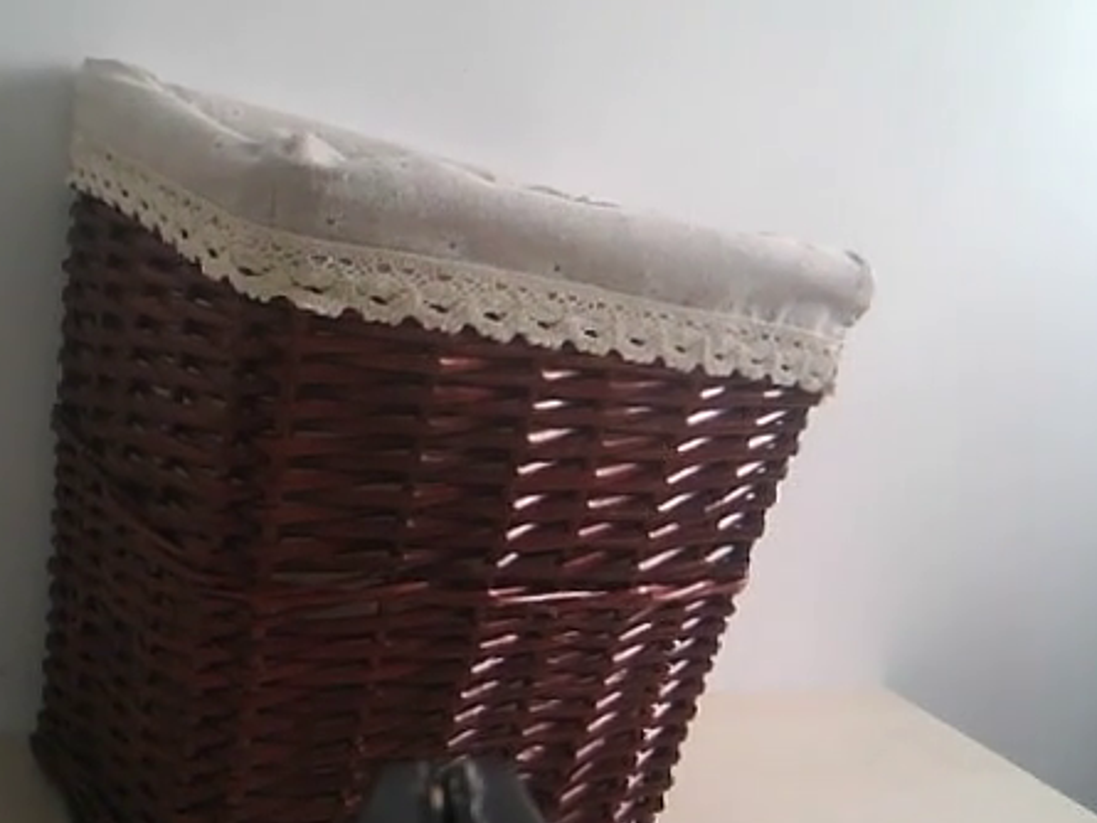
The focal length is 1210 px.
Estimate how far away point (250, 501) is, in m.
0.42
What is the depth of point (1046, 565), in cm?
113.7
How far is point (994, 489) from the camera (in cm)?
104.2
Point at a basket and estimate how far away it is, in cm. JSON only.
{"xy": [358, 543], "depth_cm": 44.3}
